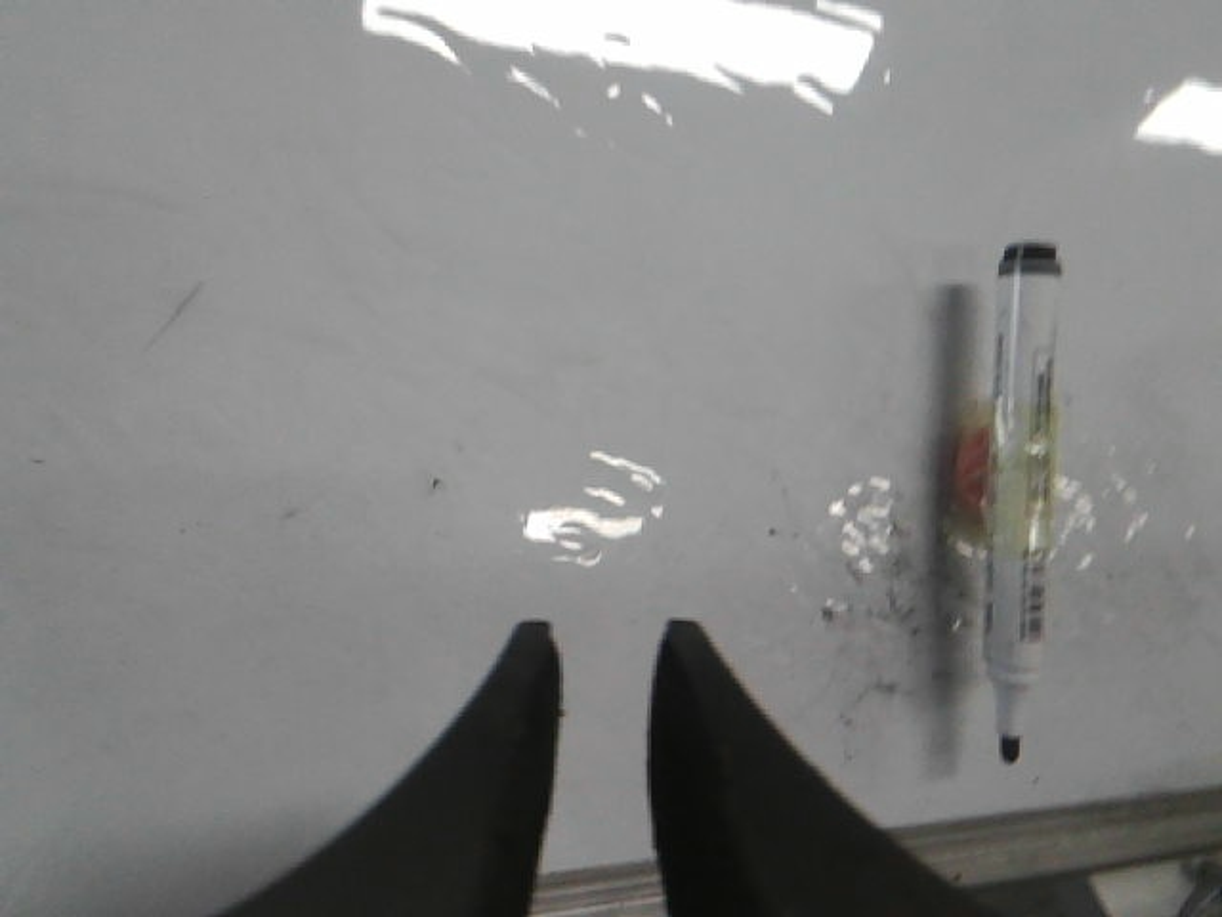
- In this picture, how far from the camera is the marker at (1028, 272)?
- 0.244 m.
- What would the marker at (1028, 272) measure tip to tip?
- 0.142 m.
